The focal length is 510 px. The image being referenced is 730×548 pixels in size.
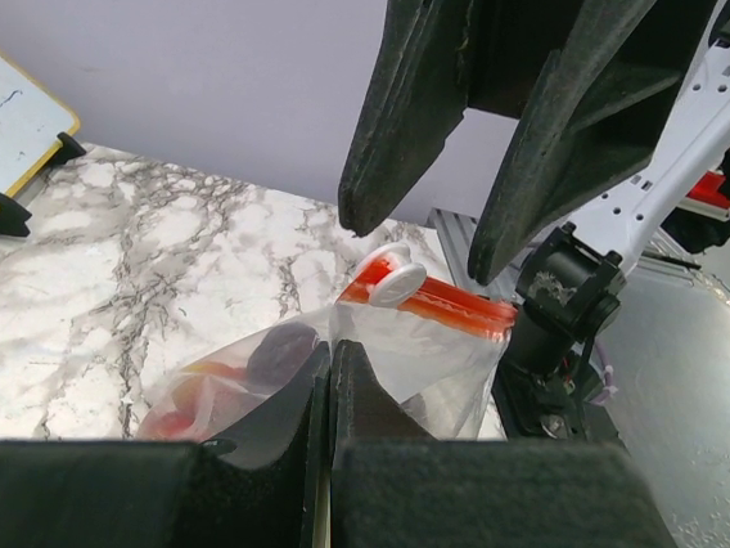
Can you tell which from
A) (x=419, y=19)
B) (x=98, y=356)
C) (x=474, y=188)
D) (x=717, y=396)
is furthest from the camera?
(x=474, y=188)

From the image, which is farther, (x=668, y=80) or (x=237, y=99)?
(x=237, y=99)

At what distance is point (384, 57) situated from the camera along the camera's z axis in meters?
0.117

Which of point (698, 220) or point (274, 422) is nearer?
point (274, 422)

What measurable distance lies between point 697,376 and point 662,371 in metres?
0.054

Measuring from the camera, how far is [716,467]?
0.486 metres

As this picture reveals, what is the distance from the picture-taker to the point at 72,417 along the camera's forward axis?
328mm

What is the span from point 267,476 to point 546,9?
149mm

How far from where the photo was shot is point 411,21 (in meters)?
0.116

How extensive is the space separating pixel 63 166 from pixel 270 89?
256mm

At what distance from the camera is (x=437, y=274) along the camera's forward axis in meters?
0.630

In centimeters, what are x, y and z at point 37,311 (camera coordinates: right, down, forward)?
(-25.7, 3.0, 38.9)

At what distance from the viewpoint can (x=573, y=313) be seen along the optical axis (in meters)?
0.438

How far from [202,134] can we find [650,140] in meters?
0.609

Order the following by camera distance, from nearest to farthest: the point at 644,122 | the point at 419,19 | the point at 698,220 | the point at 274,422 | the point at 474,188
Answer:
the point at 274,422
the point at 419,19
the point at 644,122
the point at 474,188
the point at 698,220

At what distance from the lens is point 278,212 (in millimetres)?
631

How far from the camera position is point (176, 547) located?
0.096 ft

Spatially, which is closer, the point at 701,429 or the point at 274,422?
the point at 274,422

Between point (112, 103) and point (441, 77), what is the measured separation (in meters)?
0.618

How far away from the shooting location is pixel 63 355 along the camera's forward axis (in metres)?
0.363

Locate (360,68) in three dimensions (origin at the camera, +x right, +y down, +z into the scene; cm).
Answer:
(-0.6, -25.2, 62.7)

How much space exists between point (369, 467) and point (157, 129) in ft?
2.300

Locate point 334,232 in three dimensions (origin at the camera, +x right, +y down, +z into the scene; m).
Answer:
(-0.038, -0.052, 0.635)
